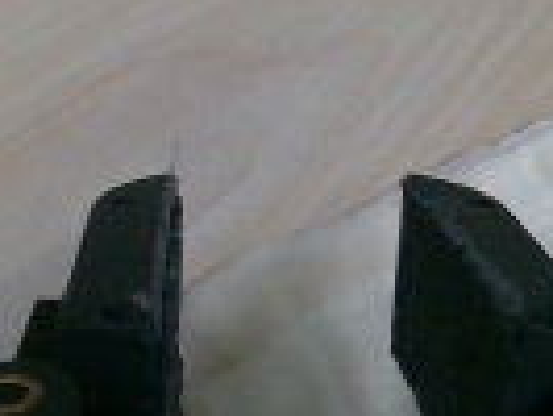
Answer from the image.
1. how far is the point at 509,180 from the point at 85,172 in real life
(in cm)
approx 6.6 cm
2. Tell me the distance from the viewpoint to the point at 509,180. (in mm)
About 144 mm from the camera.
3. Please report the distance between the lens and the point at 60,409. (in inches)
Depth: 2.7 in.
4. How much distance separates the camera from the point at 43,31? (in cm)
Depth: 15.1 cm.
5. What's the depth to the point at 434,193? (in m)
Around 0.097 m.
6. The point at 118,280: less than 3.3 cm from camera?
no
